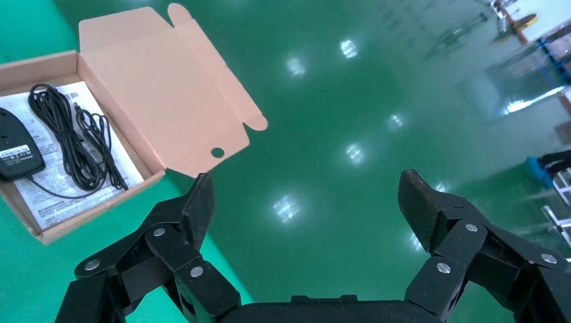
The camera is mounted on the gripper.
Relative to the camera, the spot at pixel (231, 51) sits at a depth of 688 millimetres.
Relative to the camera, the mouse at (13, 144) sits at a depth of 394 millimetres.
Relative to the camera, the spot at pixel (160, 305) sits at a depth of 440 millimetres.
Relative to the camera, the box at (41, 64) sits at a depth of 440 millimetres.
